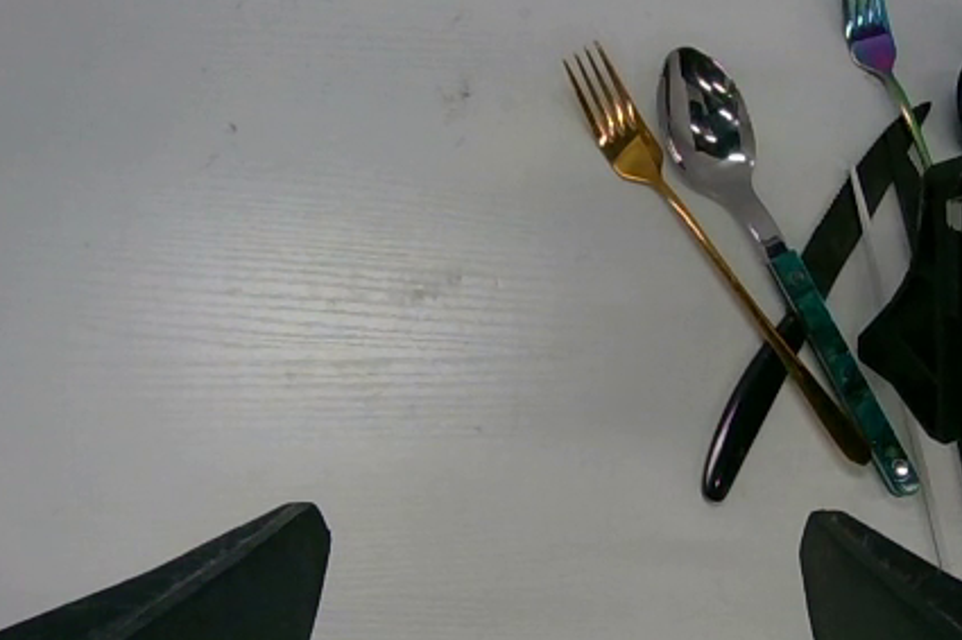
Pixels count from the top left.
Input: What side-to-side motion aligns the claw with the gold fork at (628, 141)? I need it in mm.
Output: 18 mm right to line up with the gold fork at (628, 141).
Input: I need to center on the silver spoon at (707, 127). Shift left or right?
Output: right
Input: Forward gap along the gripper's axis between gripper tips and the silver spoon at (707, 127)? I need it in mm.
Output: 248 mm forward.
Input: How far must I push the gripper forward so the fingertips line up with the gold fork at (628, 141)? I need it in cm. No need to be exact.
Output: 25 cm or so.
